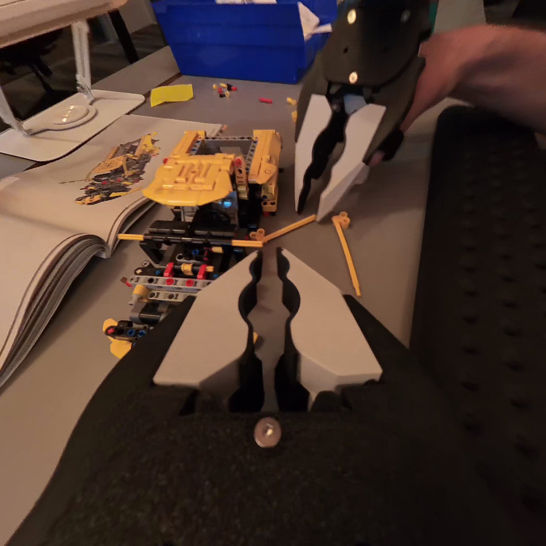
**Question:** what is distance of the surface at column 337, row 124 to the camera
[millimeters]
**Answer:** 211mm

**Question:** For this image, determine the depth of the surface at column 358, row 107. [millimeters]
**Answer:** 203mm

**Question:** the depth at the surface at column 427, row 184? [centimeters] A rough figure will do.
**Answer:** 25cm

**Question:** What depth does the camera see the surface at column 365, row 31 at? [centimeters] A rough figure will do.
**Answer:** 17cm

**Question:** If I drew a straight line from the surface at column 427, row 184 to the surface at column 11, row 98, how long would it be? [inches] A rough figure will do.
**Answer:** 135in

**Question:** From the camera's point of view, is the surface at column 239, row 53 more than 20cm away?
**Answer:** Yes

